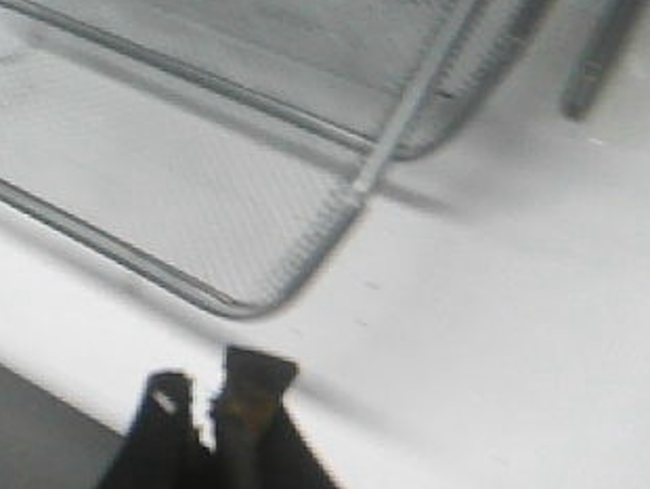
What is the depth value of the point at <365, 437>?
The camera is 38.2 centimetres from the point at <365, 437>.
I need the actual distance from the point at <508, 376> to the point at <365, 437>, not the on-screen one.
Best guess: 5.4 centimetres.
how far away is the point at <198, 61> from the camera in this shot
It's roughly 44.3 centimetres from the lens.
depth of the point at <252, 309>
It's 30.5 centimetres away.
